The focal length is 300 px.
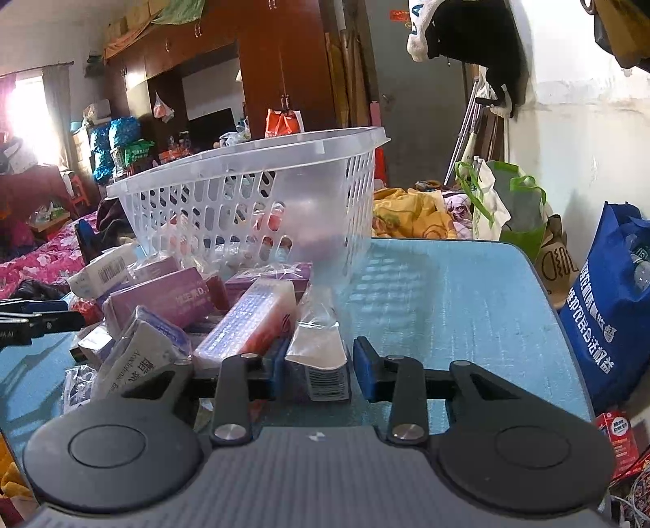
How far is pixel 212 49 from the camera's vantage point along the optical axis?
204.6 centimetres

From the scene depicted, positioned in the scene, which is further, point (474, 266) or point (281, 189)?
point (474, 266)

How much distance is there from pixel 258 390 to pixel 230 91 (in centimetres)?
330.2

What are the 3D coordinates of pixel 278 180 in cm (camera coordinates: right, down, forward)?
(-2.8, -6.0, 19.3)

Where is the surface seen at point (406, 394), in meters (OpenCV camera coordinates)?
(0.022, 0.032, 0.071)

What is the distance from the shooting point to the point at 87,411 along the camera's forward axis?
0.164ft

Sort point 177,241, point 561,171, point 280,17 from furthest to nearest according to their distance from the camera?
point 280,17 → point 561,171 → point 177,241

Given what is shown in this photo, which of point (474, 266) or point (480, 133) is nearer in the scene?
point (474, 266)

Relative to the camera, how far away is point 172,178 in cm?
21.5

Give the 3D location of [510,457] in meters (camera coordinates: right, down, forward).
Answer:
(0.037, 0.037, 0.043)

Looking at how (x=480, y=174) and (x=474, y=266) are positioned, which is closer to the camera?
(x=474, y=266)

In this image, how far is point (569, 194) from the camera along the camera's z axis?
0.650m

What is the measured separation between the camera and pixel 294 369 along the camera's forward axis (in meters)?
0.118

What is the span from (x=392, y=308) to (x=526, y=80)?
3.938 feet

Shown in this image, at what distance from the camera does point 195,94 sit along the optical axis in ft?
9.017

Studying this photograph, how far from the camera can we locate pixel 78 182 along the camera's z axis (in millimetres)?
2568

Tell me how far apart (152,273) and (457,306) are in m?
0.221

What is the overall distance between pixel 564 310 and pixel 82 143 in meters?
4.130

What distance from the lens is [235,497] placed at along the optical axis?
0.040m

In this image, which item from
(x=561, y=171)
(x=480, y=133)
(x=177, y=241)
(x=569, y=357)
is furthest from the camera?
(x=480, y=133)

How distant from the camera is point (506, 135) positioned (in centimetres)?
114.5

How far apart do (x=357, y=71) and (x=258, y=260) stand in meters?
2.624

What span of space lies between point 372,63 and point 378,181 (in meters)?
1.067
